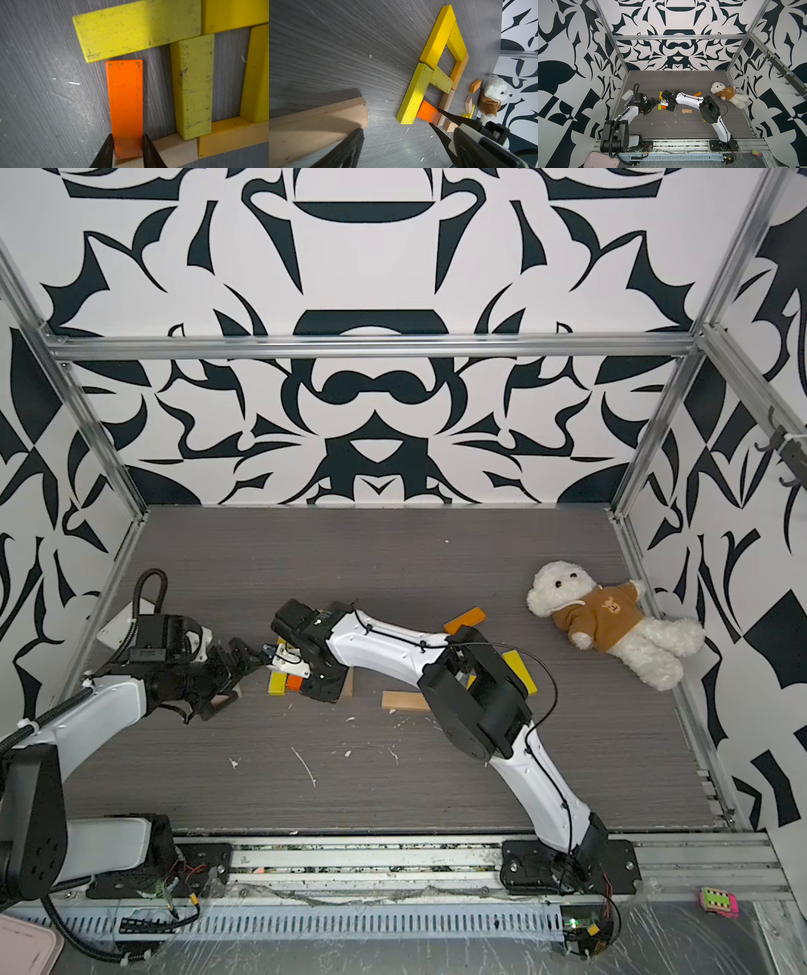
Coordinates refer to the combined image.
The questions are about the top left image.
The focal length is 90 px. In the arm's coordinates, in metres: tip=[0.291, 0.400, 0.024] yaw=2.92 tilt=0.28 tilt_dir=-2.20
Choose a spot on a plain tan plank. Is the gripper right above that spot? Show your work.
Plain tan plank: at (174, 148)
Going straight down, the gripper lands at: (131, 138)
Error right in the picture ≈ 0.043 m
Error up in the picture ≈ -0.010 m
Picture right, in the arm's axes = (cos(yaw), sin(yaw)) = (cos(2.92), sin(2.92)) = (-0.976, 0.220)
Picture up, in the arm's axes = (-sin(yaw), cos(yaw)) = (-0.220, -0.976)
Move = error right × picture right + error up × picture up = 0.043 × (-0.976, 0.220) + (-0.010) × (-0.220, -0.976) = (-0.040, 0.019) m
Target = tip + move = (0.291, 0.400) + (-0.040, 0.019) = (0.251, 0.419) m
Distance to move = √((-0.040)² + 0.019²) = 0.044 m
Lined up (within 0.02 m)? 0.044 ≥ 0.02, so no
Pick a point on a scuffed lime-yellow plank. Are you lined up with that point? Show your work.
Scuffed lime-yellow plank: at (136, 29)
Going straight down, the gripper lands at: (131, 138)
Error right in the picture ≈ 0.002 m
Error up in the picture ≈ 0.092 m
Picture right, in the arm's axes = (cos(yaw), sin(yaw)) = (cos(2.92), sin(2.92)) = (-0.976, 0.220)
Picture up, in the arm's axes = (-sin(yaw), cos(yaw)) = (-0.220, -0.976)
Move = error right × picture right + error up × picture up = 0.002 × (-0.976, 0.220) + 0.092 × (-0.220, -0.976) = (-0.022, -0.089) m
Target = tip + move = (0.291, 0.400) + (-0.022, -0.089) = (0.269, 0.311) m
Distance to move = √((-0.022)² + (-0.089)²) = 0.092 m
Lined up (within 0.02 m)? 0.092 ≥ 0.02, so no
